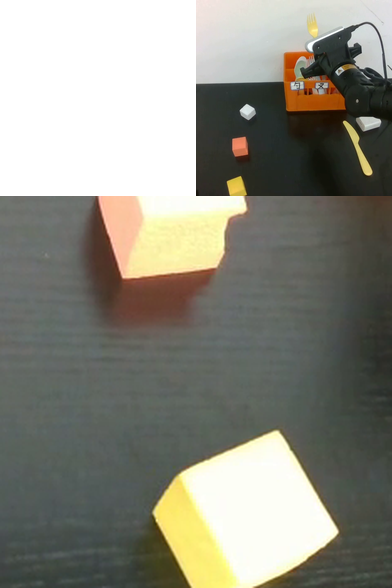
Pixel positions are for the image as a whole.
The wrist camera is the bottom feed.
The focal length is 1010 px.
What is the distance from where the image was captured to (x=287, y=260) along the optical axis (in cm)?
39.0

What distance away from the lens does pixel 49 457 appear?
1.067 ft

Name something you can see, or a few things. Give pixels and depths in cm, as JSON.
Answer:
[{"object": "yellow cube", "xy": [246, 518], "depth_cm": 29.4}]

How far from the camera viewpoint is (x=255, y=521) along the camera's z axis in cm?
29.4

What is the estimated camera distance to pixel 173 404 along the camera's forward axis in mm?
347

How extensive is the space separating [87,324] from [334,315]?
0.095 m

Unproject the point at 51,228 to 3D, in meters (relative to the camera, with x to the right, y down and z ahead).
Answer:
(-0.052, -0.058, 0.368)

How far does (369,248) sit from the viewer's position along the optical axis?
0.404 m

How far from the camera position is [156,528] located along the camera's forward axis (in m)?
0.323

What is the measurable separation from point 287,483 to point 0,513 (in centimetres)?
8.9

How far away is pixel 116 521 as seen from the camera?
1.053 ft

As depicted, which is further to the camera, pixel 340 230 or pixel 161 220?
pixel 340 230

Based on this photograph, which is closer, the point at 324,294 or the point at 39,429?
the point at 39,429

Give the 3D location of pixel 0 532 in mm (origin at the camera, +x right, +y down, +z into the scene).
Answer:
(-60, 43, 309)

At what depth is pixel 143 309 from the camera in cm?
36.2

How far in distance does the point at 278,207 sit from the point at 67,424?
131 millimetres

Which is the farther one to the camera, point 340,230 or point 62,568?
point 340,230

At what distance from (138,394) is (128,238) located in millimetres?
54
